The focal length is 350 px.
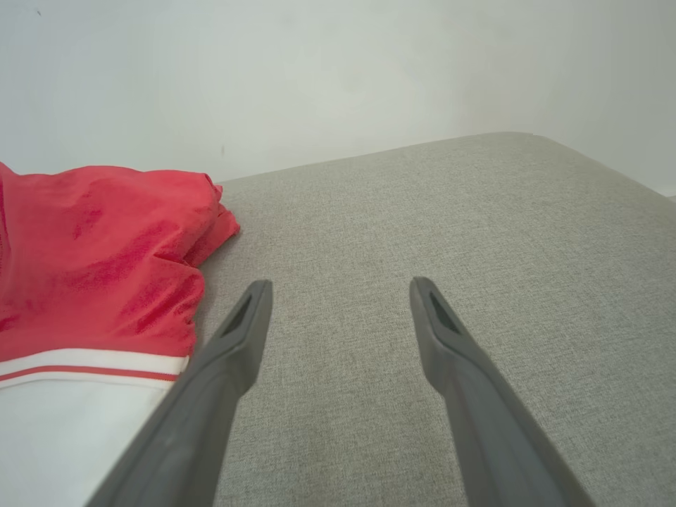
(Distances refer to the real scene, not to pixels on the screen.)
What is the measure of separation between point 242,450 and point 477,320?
0.518ft

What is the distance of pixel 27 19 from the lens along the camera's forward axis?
0.528 meters

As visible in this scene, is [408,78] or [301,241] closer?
[301,241]

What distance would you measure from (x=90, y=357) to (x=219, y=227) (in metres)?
0.132

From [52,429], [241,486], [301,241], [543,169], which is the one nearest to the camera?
[241,486]

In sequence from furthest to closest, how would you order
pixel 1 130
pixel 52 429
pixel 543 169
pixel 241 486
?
1. pixel 1 130
2. pixel 543 169
3. pixel 52 429
4. pixel 241 486

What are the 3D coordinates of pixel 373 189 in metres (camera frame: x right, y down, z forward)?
(0.039, -0.069, 0.376)

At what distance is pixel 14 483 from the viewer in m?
0.178

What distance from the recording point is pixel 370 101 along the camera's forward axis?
63.0 cm

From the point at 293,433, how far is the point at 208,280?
148mm

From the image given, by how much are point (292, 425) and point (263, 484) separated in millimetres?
31

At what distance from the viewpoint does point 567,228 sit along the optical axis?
0.276 m

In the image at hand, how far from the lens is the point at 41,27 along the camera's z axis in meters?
0.535

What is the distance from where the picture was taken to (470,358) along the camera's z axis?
7.7 cm

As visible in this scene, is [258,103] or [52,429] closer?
[52,429]

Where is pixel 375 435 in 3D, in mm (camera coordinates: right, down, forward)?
(20, 95, 174)

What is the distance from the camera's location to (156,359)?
0.696 ft

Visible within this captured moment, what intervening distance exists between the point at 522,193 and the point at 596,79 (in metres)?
0.517

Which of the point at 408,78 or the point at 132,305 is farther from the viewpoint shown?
the point at 408,78

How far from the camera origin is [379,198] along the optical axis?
35.2 cm

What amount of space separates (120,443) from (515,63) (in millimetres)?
756

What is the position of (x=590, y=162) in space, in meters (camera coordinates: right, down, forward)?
(0.299, -0.108, 0.399)

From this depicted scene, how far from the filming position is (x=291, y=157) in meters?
0.668
